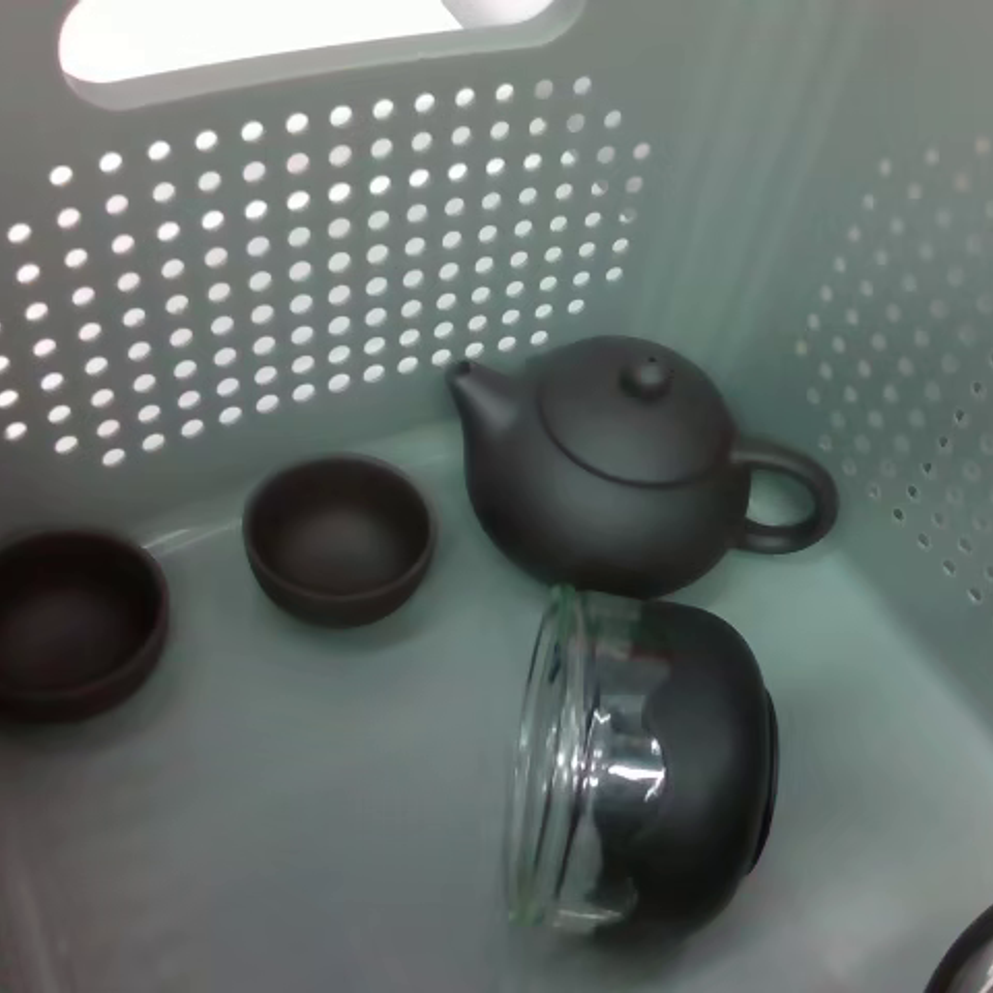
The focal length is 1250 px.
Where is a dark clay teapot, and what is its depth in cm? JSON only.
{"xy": [609, 487], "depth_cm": 33.2}
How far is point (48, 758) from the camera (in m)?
0.296
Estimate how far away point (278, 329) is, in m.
0.320
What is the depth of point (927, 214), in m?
0.314
